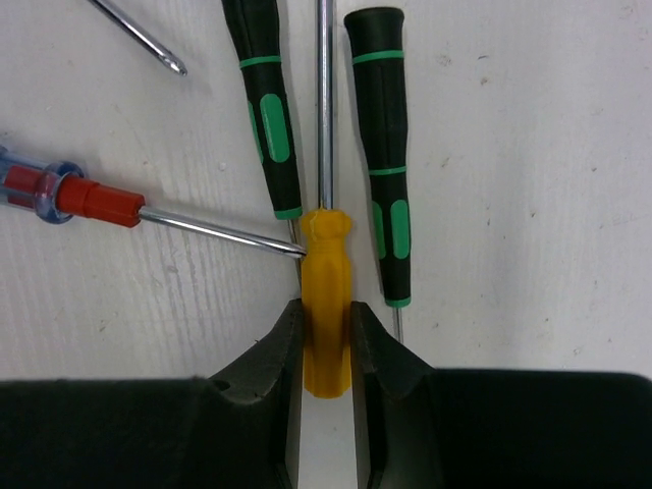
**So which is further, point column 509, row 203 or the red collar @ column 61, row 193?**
Point column 509, row 203 is further.

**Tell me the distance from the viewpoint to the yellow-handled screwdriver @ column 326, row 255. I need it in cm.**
Roughly 13.2 centimetres.

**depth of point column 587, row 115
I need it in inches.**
5.6 inches, roughly.

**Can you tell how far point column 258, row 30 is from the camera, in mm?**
Roughly 117 millimetres.

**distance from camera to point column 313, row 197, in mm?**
Around 140 millimetres.

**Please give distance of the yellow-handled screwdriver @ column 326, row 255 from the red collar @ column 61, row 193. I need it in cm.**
It comes to 8.3 centimetres.

